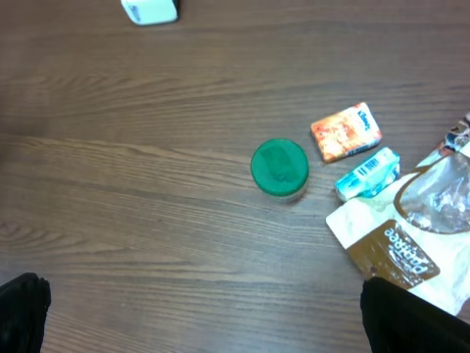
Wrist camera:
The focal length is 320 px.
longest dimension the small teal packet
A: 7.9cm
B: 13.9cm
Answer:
A: 7.9cm
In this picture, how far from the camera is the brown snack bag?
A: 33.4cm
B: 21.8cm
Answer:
A: 33.4cm
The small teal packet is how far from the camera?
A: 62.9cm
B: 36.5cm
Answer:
B: 36.5cm
